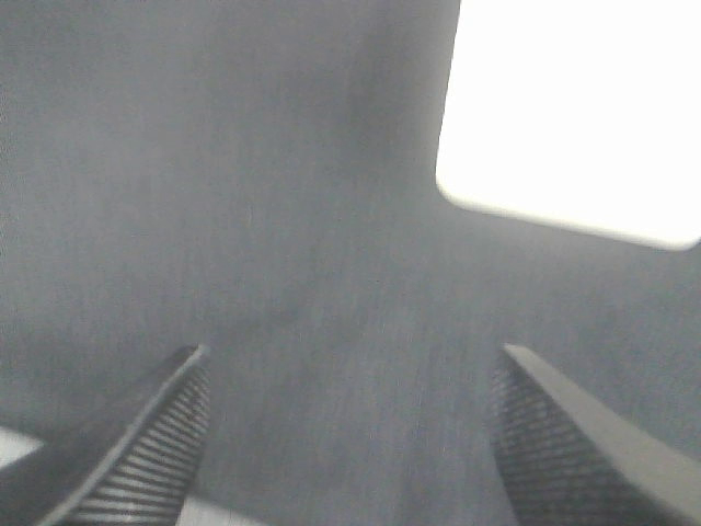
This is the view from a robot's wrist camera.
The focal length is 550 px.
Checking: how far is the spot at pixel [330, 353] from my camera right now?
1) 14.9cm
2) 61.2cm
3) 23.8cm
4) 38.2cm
4
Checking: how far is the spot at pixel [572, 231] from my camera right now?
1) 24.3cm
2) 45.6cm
2
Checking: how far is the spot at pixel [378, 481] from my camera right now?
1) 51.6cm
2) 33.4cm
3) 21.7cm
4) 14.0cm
2
